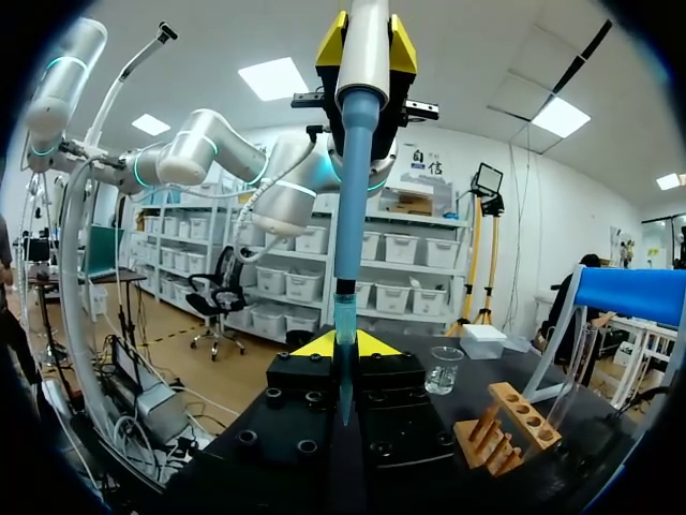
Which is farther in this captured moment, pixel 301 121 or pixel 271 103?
pixel 301 121

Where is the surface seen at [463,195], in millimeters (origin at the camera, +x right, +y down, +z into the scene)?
(1263, -598, 2187)

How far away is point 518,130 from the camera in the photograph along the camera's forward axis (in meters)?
1.830

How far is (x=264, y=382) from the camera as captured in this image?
137.1 cm

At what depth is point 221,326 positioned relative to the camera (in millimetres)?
2067

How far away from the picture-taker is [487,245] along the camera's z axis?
7.057 ft

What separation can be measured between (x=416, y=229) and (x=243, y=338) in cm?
212.2

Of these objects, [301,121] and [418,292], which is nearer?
[418,292]

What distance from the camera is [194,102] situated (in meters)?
1.936

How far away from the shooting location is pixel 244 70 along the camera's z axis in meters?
1.486

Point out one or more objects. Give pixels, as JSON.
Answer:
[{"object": "shaft", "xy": [354, 182]}, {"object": "glass beaker", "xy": [442, 370]}, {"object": "rack", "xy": [504, 428]}]

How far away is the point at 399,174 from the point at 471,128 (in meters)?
1.134

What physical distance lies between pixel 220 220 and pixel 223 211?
4.51 inches

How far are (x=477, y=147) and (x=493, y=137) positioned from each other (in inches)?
12.69

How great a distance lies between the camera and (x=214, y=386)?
1.141 m

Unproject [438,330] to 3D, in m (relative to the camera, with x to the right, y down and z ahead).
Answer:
(0.905, 0.794, 2.015)

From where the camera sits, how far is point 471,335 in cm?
53.0

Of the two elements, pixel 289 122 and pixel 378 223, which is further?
pixel 289 122
